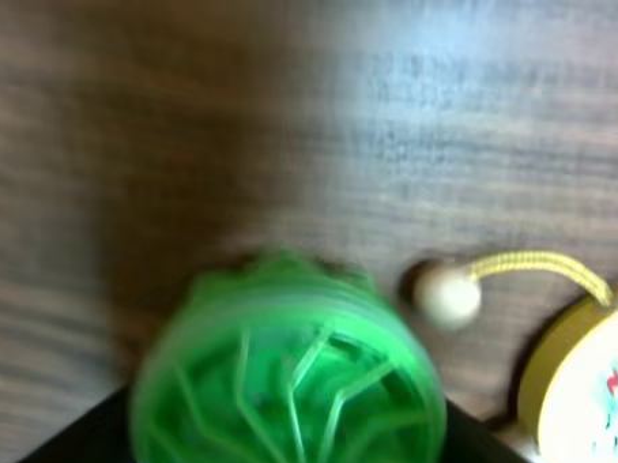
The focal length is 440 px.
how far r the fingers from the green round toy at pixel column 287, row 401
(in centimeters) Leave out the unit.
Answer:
3.0
